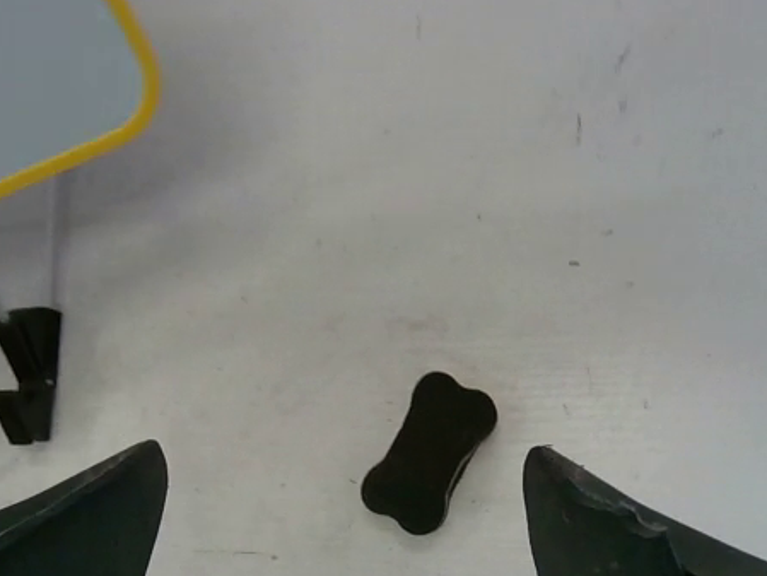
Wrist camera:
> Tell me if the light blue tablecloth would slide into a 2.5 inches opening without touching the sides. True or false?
I don't see the light blue tablecloth anywhere in the frame.
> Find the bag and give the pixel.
I can't spot any bag.
